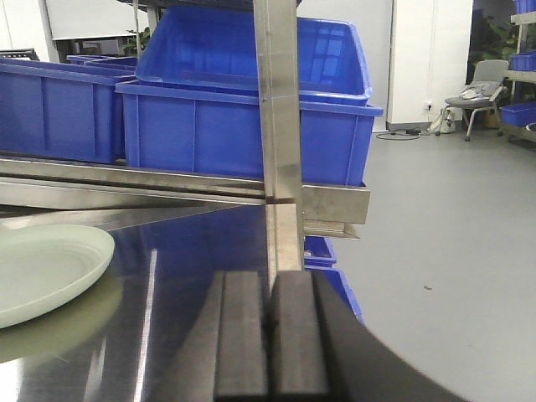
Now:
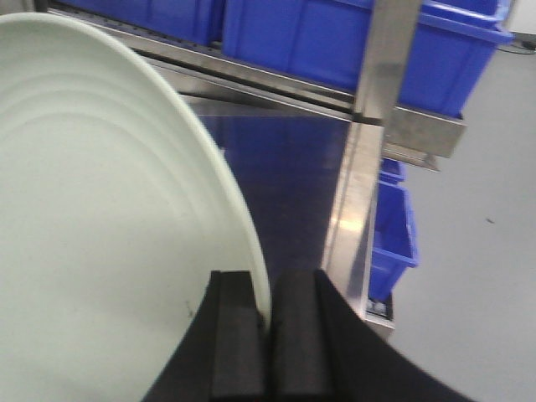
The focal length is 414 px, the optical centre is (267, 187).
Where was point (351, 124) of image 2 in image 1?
[265, 206]
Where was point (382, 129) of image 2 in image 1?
[295, 205]
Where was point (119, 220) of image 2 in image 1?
out of view
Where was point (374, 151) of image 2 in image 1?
[291, 225]
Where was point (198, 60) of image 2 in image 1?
[103, 175]
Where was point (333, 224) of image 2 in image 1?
hidden
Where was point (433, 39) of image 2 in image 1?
[319, 121]
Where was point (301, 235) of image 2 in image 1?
hidden
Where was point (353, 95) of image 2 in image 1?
[262, 181]
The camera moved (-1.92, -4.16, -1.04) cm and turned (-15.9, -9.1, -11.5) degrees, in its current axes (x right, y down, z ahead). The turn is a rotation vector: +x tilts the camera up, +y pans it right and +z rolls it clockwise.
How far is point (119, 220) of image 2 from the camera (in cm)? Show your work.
Match in image 1: out of view, so can't triangulate
Depth by eye: about 14.9 cm
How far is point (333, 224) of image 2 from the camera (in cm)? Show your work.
Match in image 1: hidden, so can't triangulate
Depth by eye: about 44.5 cm
